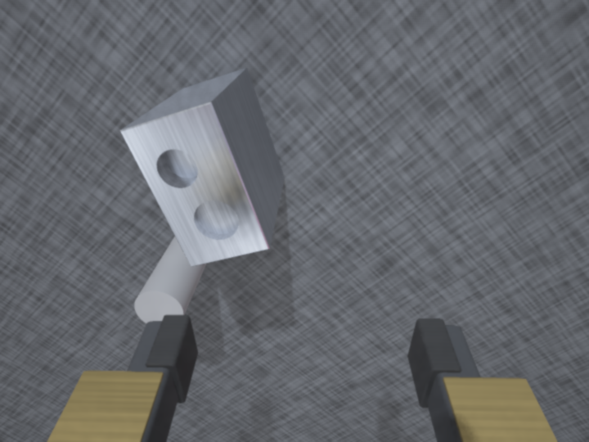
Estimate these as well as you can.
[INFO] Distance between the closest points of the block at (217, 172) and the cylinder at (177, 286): 3.3 cm
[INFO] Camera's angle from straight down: 30 deg
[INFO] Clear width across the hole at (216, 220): 1.8 cm
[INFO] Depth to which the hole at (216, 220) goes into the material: 0.5 cm
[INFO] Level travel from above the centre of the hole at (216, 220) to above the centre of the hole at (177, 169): 2.6 cm
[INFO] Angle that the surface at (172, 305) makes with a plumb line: 90 deg
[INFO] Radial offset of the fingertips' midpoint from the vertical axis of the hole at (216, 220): 4.2 cm
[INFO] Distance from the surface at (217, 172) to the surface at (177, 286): 8.3 cm
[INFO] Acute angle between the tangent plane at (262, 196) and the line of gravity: 0 deg
